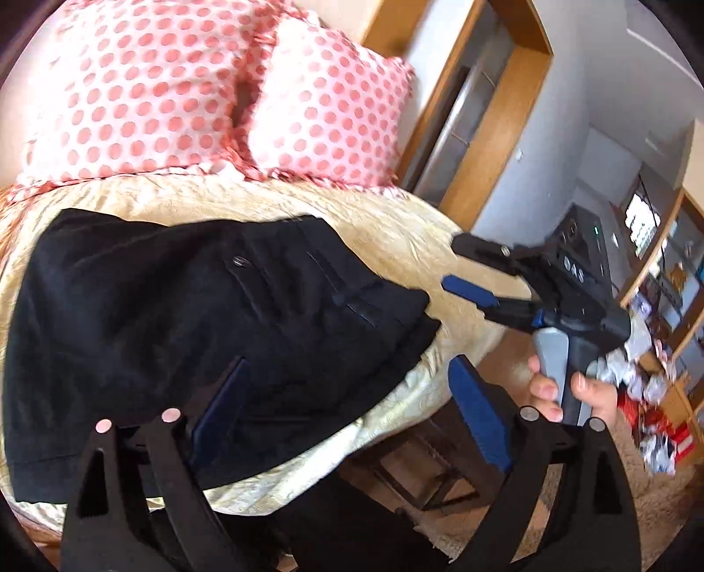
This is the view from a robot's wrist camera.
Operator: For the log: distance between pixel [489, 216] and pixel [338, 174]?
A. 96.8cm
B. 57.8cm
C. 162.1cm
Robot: C. 162.1cm
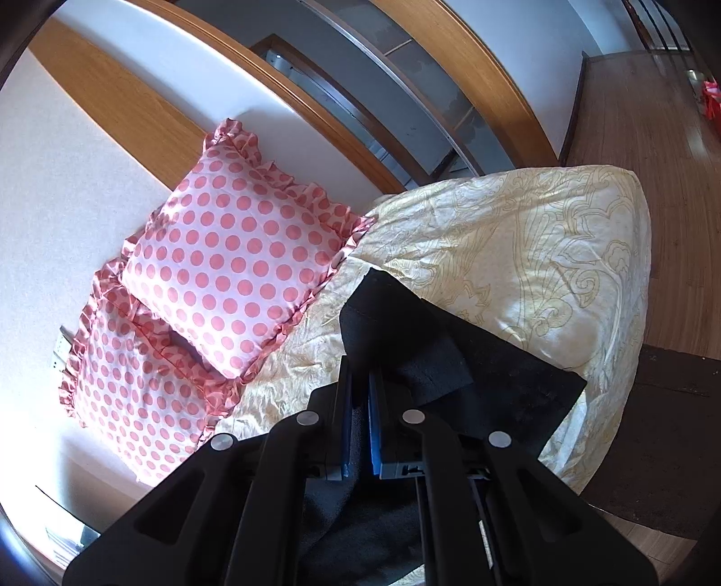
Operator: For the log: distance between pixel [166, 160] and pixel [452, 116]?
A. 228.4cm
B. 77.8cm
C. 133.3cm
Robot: C. 133.3cm
